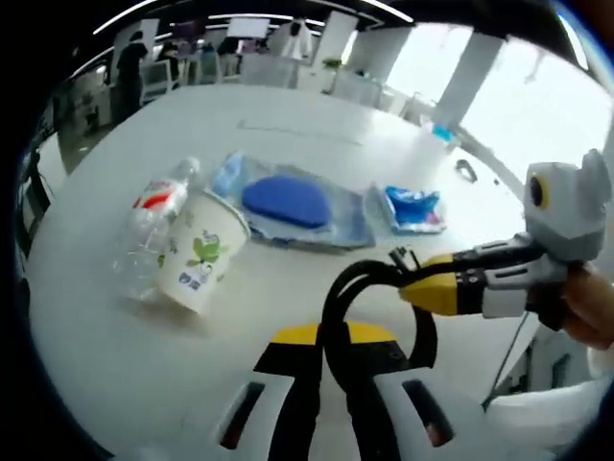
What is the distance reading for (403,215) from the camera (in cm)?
30.5

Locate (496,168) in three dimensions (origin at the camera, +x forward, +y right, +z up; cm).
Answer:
(157.6, 187.7, 74.9)

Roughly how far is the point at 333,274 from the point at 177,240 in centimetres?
15.2

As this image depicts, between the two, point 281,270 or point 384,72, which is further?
point 384,72

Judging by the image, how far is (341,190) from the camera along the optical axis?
0.29 m

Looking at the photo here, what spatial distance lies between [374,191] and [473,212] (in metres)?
0.34

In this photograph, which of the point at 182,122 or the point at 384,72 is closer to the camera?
the point at 182,122

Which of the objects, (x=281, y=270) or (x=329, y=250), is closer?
(x=281, y=270)

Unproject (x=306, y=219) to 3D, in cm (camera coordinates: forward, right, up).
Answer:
(23.5, -2.3, 2.0)

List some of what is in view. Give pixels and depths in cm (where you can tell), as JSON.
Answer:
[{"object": "paper cup", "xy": [199, 251], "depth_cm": 12.2}, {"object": "looped black cable", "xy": [337, 298]}, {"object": "white table", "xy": [288, 125], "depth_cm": 43.4}]

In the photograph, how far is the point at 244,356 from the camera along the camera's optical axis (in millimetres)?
133

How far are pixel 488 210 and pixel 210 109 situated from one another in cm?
91.6

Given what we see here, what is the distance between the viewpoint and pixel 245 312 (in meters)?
0.16

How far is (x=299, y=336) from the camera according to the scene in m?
0.09

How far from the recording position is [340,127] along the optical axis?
1.711 ft

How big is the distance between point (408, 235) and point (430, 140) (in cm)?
84.1

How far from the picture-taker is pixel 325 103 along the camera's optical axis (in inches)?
27.55

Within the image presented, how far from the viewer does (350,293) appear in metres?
0.14
